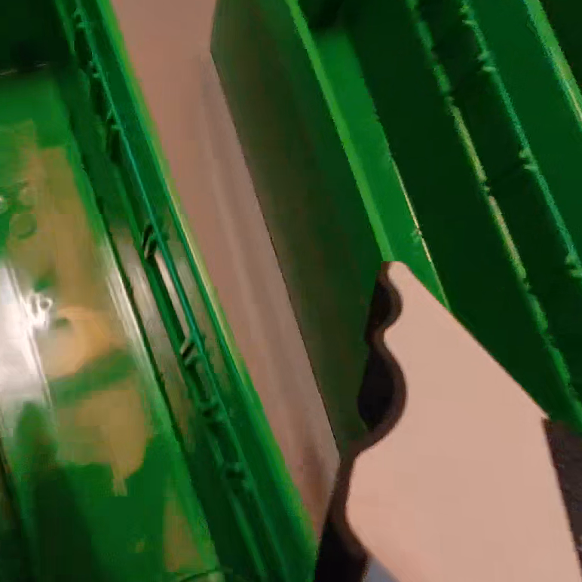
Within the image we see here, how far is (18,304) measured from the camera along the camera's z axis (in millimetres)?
263

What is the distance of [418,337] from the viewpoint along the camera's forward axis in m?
0.11

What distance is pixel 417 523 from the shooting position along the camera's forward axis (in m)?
0.08

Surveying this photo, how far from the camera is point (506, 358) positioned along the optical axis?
306 millimetres
